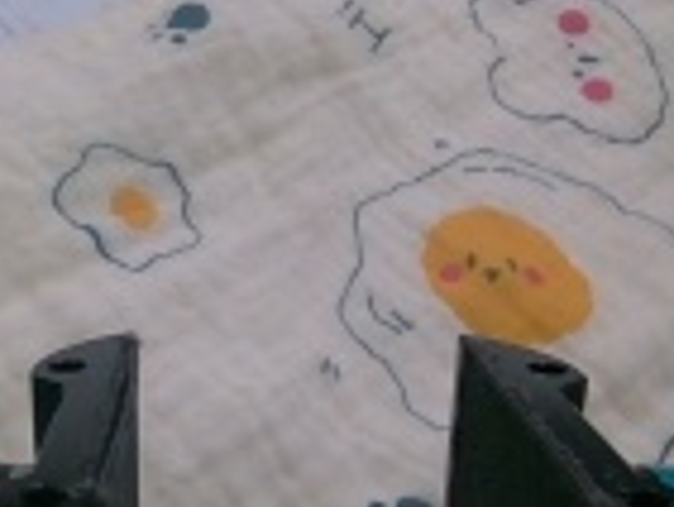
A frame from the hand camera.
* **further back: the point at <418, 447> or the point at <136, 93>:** The point at <136, 93>.
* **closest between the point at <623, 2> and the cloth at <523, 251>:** The cloth at <523, 251>.
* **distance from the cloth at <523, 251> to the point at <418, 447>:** 59 mm.
